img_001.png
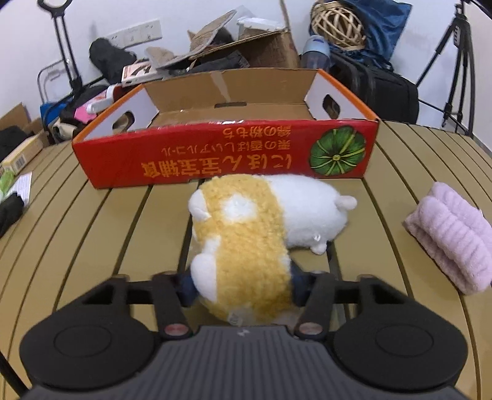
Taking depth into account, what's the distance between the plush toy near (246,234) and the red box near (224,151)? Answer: 11.4 cm
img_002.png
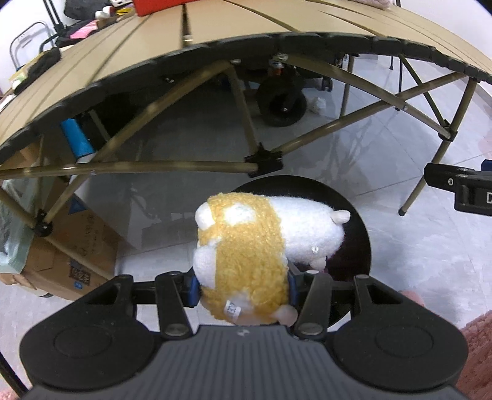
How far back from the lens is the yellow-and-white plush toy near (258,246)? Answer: 11.7 cm
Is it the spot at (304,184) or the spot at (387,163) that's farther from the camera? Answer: The spot at (387,163)
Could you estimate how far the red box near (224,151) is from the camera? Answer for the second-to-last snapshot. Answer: 21.2 cm
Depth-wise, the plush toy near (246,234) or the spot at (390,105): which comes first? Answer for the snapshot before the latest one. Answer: The plush toy near (246,234)
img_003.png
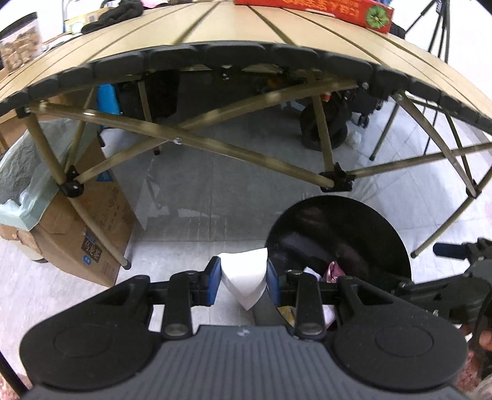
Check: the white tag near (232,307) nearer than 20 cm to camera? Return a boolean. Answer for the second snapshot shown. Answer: True
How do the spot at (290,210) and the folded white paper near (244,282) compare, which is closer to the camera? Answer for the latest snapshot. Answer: The folded white paper near (244,282)
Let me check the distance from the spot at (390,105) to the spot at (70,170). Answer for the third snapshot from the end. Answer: 75.8 cm
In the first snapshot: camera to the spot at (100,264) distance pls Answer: 17.5 cm
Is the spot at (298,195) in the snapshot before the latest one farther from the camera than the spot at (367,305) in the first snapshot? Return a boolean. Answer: True
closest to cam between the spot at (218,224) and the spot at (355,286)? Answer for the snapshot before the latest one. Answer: The spot at (355,286)
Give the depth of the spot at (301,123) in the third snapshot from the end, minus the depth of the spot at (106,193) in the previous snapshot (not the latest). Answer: -53.7 cm
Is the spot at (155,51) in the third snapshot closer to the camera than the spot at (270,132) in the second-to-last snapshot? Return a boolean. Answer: True
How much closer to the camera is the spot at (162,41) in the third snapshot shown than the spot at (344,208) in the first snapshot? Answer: 5.7 cm
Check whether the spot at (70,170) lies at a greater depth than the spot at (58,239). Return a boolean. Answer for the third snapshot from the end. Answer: True
